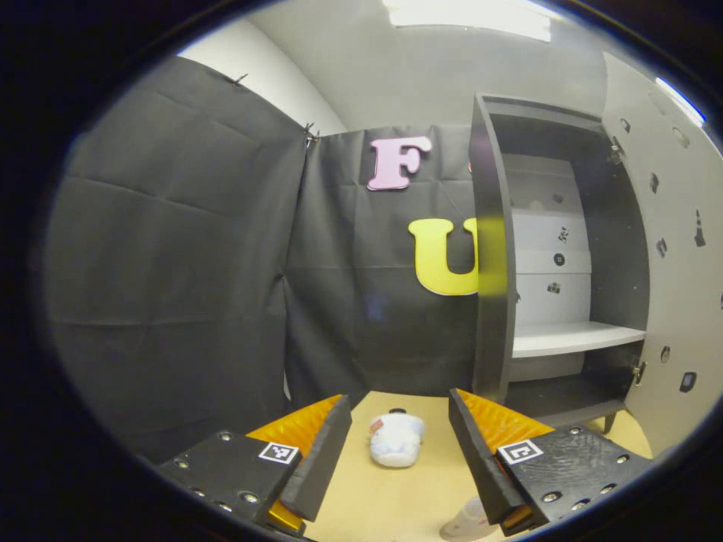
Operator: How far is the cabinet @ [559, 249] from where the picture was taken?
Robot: 56.2 cm.
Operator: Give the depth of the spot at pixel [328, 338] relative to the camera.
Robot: 102.3 cm.
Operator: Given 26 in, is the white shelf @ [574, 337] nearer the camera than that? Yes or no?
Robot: Yes.
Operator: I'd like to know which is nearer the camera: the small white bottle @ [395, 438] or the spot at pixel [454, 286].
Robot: The small white bottle @ [395, 438].
